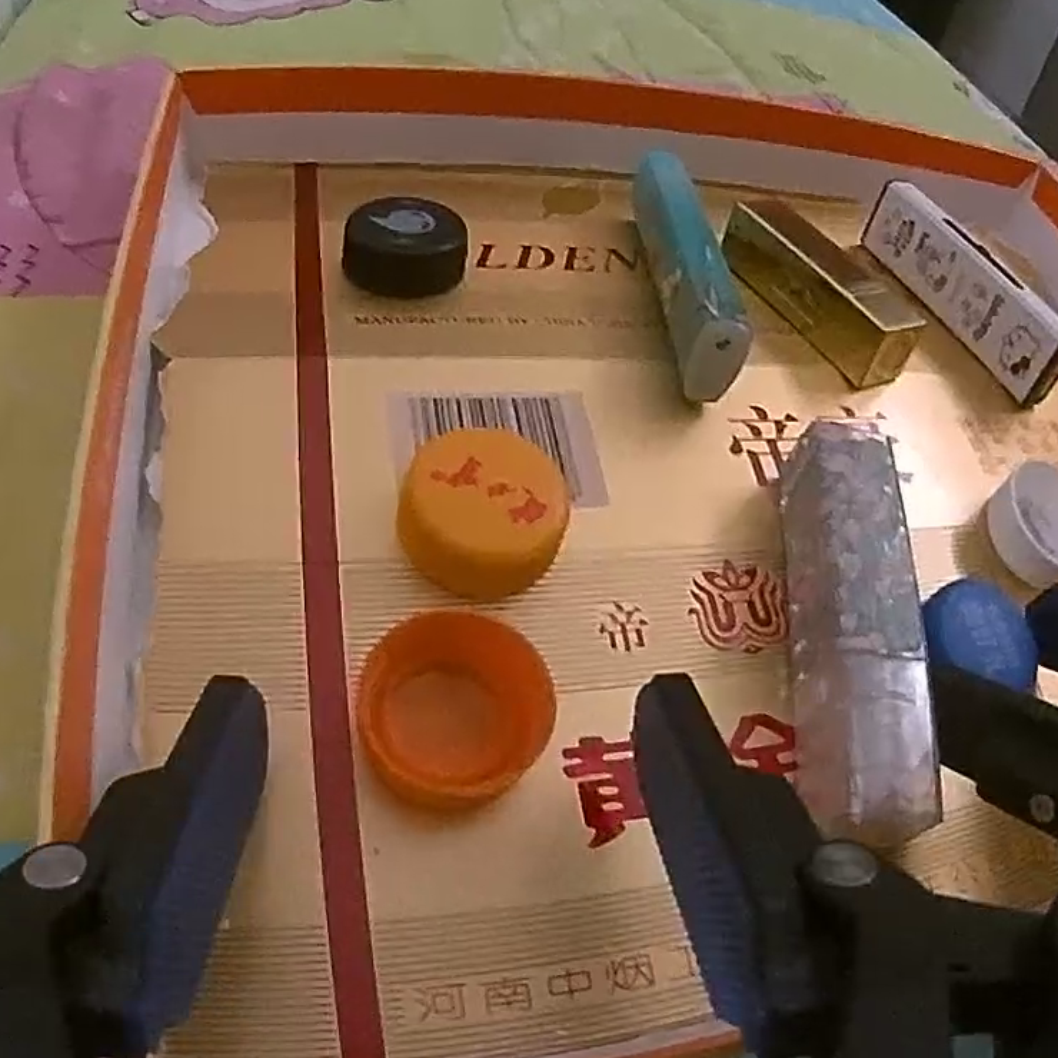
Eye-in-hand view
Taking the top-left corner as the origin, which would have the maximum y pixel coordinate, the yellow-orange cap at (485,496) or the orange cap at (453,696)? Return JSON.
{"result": "the orange cap"}
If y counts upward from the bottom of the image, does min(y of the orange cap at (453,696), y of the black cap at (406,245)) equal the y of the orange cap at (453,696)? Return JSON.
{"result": "yes"}
